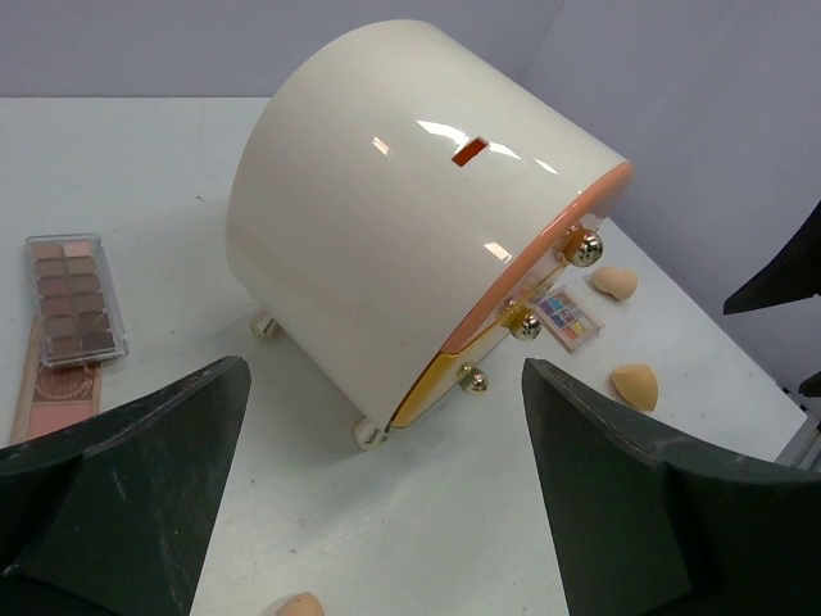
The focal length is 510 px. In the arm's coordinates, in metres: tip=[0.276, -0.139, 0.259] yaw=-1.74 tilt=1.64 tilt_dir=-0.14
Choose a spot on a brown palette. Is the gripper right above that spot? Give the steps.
Brown palette: at (78, 315)
Spot straight below the gripper: (257, 586)
Offset right in the image ≈ -0.166 m
Offset up in the image ≈ 0.157 m
Image right, in the arm's axes = (cos(yaw), sin(yaw)) = (cos(-1.74), sin(-1.74)) = (-0.168, -0.986)
Image up, in the arm's axes = (-sin(yaw), cos(yaw)) = (0.986, -0.168)
Move = offset right · image right + offset up · image up = -0.166 · (-0.168, -0.986) + 0.157 · (0.986, -0.168) = (0.183, 0.137) m
Goal = tip + move = (0.276, -0.139) + (0.183, 0.137) = (0.459, -0.002) m
Distance to move = √(0.183² + 0.137²) = 0.229 m
Lined up (within 0.02 m)? 0.229 ≥ 0.02, so no
